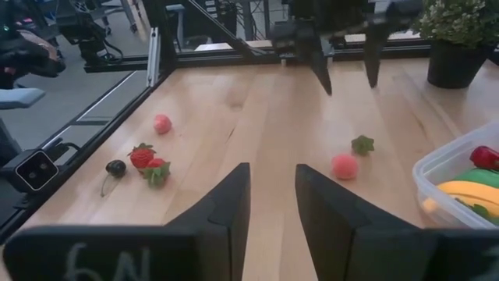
After swapping the red pepper @ (x=484, y=157) with the pink fruit @ (x=344, y=162), is the red pepper @ (x=484, y=157) on the right or left side of the pink fruit @ (x=344, y=162), as seen by the camera?
Left

Suppose the picture is rotated 180 degrees. Which side of the gripper would the red pepper @ (x=484, y=157) then be on, right or left?
Left

Compared with panning left, does panning the camera right carry more or less chance of the pink fruit @ (x=344, y=162) blocking the middle of the view?
More

